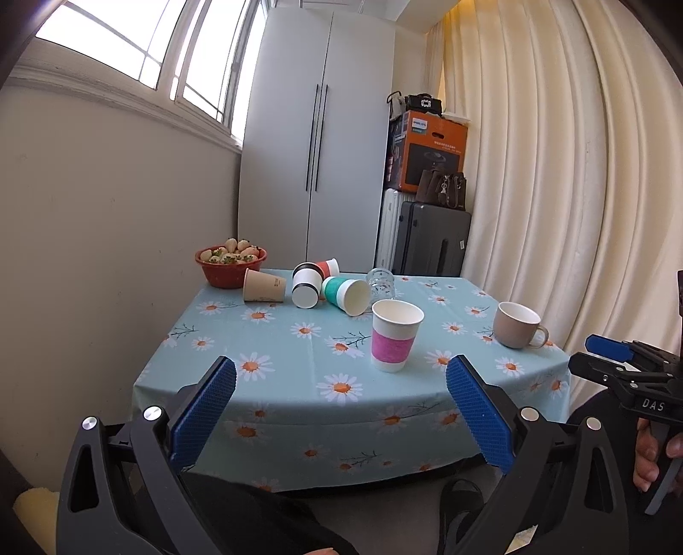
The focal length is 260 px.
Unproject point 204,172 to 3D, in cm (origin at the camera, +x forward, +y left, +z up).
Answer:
(107.0, 67.3, 54.7)

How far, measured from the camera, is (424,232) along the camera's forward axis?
1.426 metres

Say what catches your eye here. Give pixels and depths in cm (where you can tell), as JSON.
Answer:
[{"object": "pink sleeve", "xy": [392, 349], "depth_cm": 35.5}, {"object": "daisy tablecloth table", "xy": [299, 396], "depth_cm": 31.0}, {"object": "beige mug", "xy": [518, 325], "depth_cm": 41.7}, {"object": "clear glass", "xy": [380, 285]}]

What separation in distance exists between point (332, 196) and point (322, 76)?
91.9 cm

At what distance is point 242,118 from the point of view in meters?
1.473

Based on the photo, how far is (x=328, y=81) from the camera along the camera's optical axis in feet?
4.742

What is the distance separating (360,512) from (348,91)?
7.129 ft

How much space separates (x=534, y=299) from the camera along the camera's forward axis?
991 millimetres

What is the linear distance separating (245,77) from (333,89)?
2.124 feet

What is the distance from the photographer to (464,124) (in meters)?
1.392

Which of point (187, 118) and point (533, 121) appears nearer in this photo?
point (187, 118)

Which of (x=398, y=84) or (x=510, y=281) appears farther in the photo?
(x=398, y=84)

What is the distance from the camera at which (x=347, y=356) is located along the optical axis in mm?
406

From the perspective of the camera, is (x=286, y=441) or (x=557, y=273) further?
(x=557, y=273)

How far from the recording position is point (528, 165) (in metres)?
0.956

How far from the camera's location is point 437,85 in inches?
61.79

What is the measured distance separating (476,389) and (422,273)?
4.909 feet

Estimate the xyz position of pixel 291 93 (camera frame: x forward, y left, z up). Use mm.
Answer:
(1447, 354, 1328)
